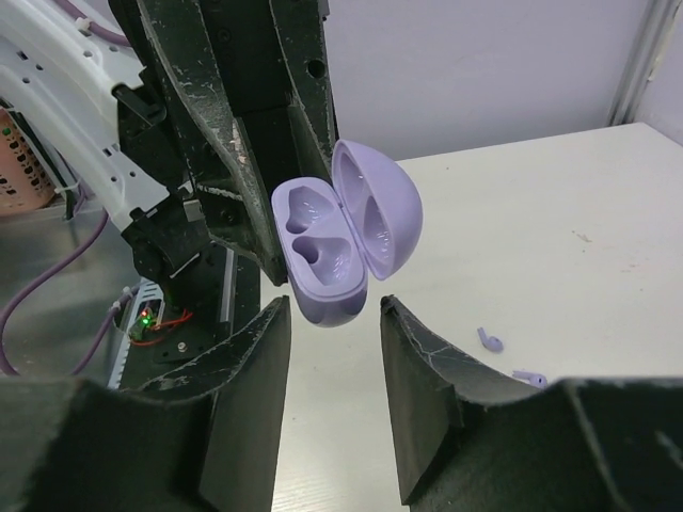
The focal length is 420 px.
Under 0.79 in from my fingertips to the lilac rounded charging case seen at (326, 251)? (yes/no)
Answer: no
